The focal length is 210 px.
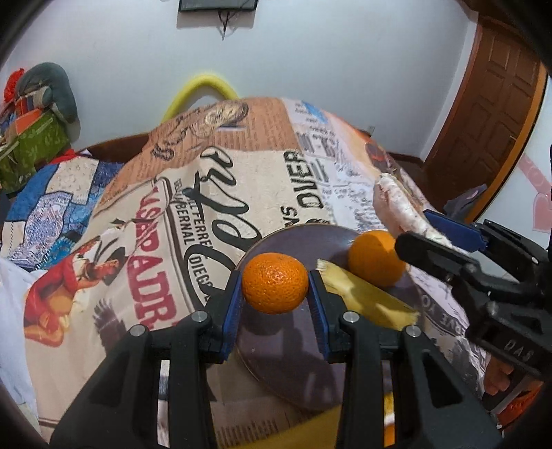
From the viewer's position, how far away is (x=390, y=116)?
4.681 ft

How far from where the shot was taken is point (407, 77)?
114.0 cm

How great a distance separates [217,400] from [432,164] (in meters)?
2.398

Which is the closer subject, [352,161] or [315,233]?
[315,233]

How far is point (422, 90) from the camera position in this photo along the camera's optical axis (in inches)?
48.69

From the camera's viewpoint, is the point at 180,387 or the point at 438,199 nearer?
the point at 180,387

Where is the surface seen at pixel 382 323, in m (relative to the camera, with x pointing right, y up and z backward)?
(0.088, -0.084, -0.147)

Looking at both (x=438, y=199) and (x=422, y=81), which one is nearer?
(x=422, y=81)

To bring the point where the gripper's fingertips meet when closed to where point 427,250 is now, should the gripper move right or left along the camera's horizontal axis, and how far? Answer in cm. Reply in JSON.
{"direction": "right", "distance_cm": 8.1}

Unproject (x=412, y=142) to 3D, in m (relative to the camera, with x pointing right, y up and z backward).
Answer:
(1.351, 0.806, -1.698)

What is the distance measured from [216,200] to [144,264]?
0.410 feet

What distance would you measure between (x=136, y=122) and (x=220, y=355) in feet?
4.620

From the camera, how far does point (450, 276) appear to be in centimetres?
7.6

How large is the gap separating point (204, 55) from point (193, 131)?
0.888 metres

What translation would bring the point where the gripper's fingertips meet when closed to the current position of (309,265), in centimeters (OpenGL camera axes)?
(3.2, -0.8, -7.6)

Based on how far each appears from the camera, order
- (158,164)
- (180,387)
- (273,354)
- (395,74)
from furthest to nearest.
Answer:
(395,74)
(158,164)
(273,354)
(180,387)

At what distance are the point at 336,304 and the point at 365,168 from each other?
1.248 ft

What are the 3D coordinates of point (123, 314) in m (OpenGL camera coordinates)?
(-0.128, -0.076, -0.131)

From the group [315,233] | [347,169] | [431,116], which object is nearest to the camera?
[315,233]

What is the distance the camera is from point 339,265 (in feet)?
0.690

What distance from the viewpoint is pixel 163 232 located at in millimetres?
193

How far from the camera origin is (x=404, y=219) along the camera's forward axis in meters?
0.107

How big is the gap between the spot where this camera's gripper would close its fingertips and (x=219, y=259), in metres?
0.097

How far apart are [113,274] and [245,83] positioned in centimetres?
123.1

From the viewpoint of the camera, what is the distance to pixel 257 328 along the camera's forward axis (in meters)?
0.155

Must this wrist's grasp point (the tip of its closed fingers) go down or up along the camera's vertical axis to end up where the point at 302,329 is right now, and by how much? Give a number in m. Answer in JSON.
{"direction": "down", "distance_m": 0.056}

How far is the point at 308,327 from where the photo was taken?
16.7 centimetres
